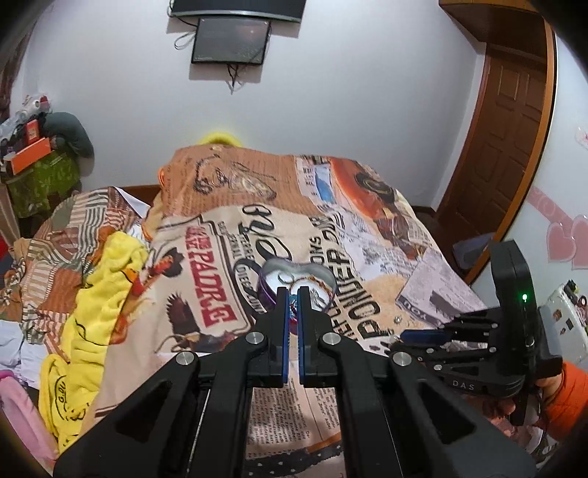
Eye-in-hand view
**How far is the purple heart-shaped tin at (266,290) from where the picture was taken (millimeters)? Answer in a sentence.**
The camera is separated from the purple heart-shaped tin at (266,290) by 260 mm.

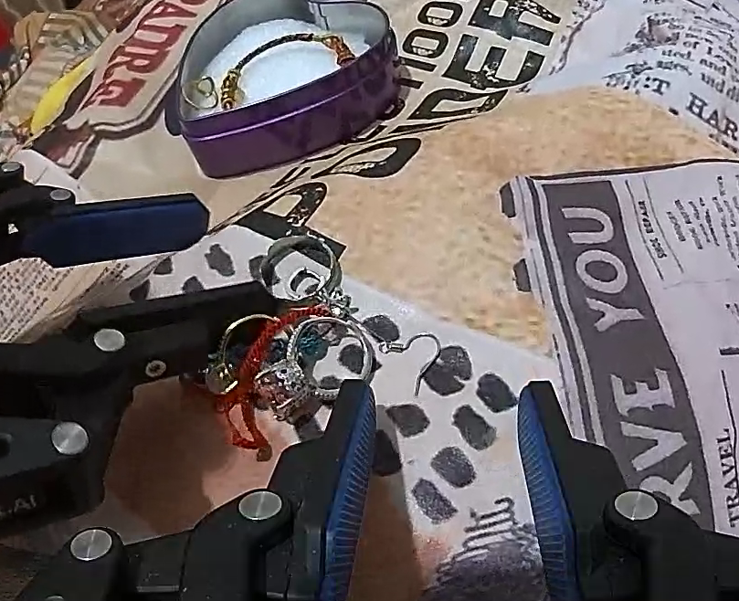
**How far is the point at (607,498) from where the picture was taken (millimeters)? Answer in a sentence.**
The camera is separated from the point at (607,498) by 81 mm.

